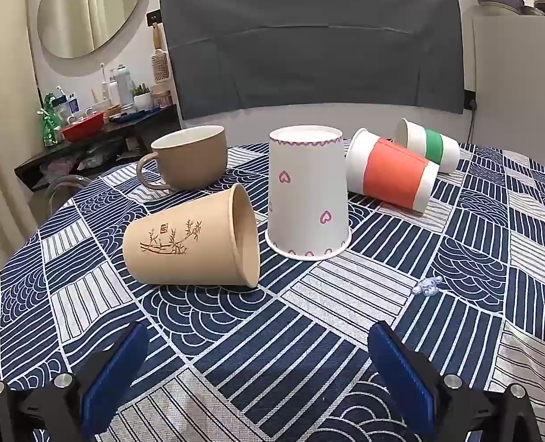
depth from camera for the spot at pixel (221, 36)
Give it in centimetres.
80.4

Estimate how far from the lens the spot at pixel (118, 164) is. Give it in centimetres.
81.7

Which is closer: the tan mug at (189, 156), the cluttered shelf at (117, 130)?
tan mug

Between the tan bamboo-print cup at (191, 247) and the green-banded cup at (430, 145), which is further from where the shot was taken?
green-banded cup

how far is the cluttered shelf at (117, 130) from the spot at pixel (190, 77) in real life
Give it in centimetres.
35.1

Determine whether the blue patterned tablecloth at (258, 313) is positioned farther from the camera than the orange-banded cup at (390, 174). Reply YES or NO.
NO.

